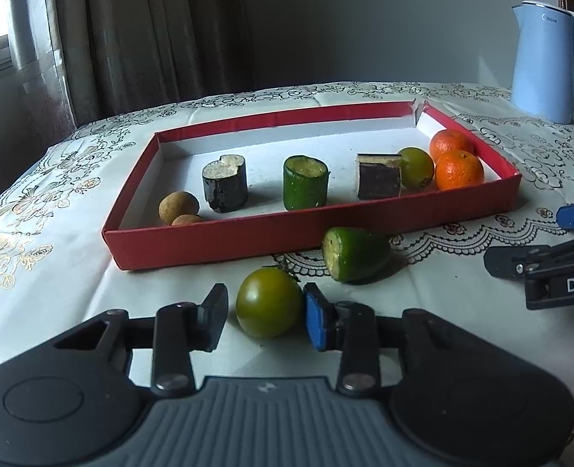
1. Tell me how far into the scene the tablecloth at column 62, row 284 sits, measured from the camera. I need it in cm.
About 19 cm.
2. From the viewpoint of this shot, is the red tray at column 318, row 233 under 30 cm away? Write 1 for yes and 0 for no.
1
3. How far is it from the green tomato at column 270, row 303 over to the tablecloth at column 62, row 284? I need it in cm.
About 16 cm.
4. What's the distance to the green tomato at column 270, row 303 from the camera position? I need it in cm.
About 14 cm.
